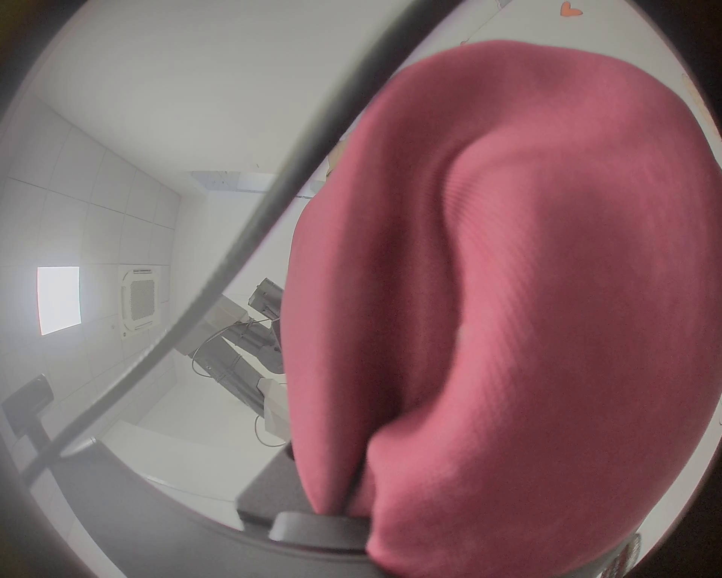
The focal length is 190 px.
**Question:** Give me the depth of point (287, 150). Reply in plain English.
**Answer:** Around 1.47 m.

